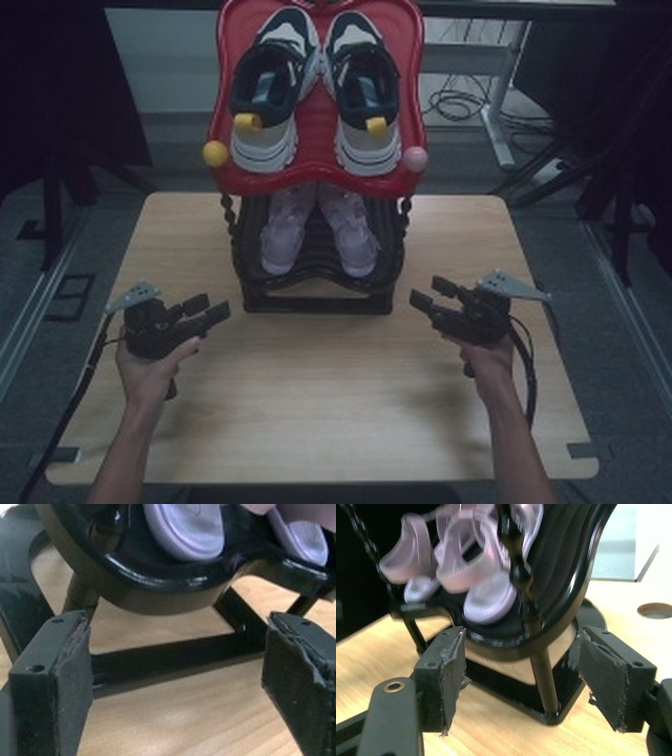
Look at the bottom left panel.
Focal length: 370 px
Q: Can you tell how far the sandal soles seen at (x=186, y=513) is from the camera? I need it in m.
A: Around 0.197 meters.
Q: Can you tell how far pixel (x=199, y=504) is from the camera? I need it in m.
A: Around 0.206 meters.
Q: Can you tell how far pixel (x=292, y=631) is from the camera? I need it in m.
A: Around 0.098 meters.
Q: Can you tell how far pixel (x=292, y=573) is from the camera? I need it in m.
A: Around 0.266 meters.
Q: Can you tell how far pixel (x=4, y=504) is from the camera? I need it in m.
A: Around 0.362 meters.
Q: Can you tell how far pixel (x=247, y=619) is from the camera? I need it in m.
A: Around 0.391 meters.
